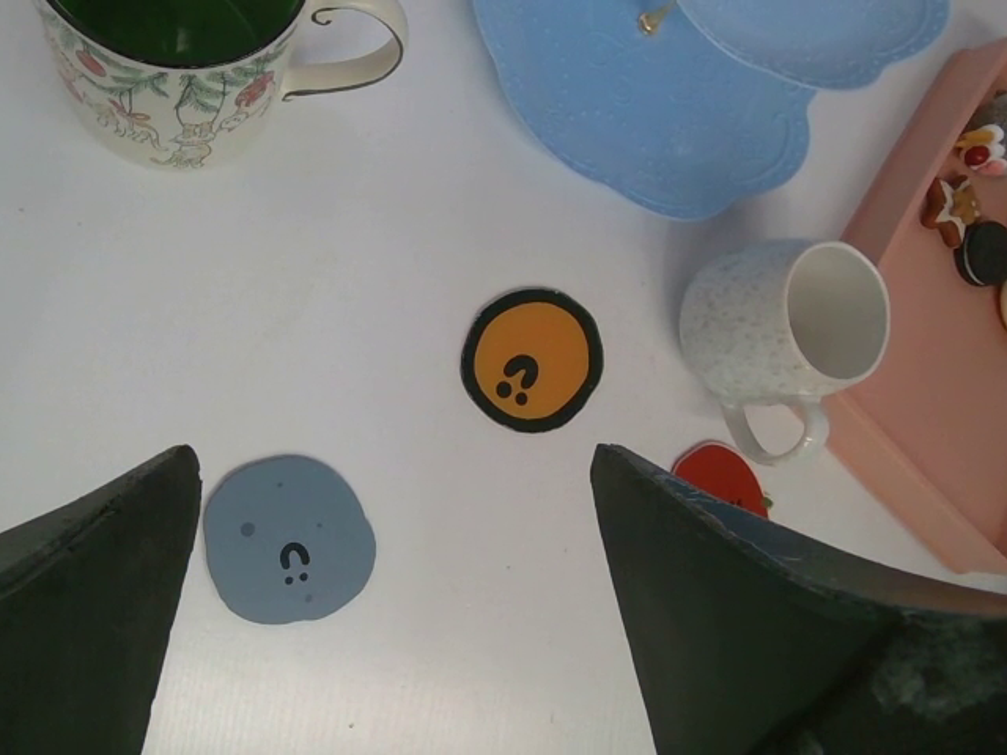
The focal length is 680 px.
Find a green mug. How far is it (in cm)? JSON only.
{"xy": [175, 69], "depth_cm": 23.5}
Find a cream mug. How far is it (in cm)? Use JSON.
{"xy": [785, 305], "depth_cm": 34.4}
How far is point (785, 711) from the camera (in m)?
0.075
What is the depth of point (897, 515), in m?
0.467
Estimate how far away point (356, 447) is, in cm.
36.0
